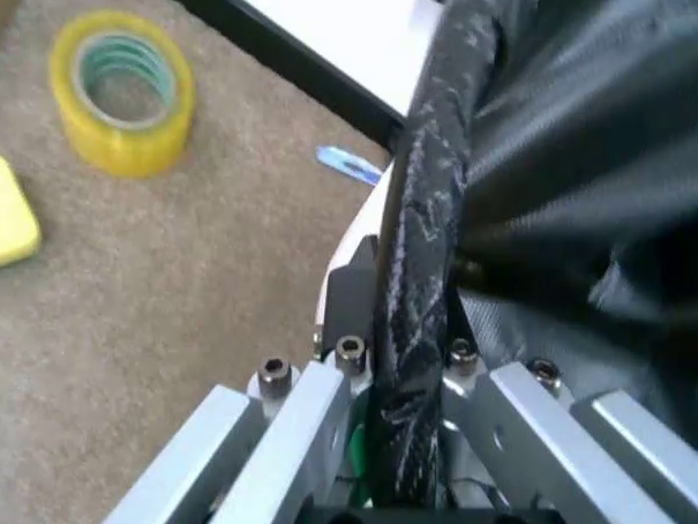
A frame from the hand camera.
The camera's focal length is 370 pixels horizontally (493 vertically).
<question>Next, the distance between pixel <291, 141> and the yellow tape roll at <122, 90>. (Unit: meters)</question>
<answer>approximately 0.188 meters</answer>
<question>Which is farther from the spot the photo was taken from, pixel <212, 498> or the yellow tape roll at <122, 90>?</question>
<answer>the yellow tape roll at <122, 90></answer>
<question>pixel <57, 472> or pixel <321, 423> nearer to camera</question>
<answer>pixel <321, 423></answer>
